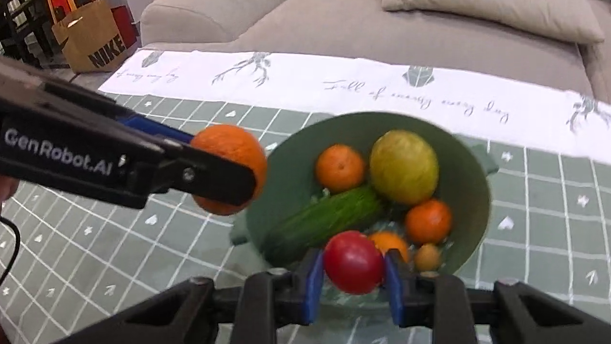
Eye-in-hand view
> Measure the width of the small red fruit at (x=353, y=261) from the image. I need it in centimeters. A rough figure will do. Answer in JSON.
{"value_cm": 2}
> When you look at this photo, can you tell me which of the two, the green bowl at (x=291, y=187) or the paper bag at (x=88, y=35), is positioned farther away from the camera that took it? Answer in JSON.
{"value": "paper bag"}
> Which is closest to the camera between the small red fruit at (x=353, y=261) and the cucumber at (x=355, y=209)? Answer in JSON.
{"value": "small red fruit"}
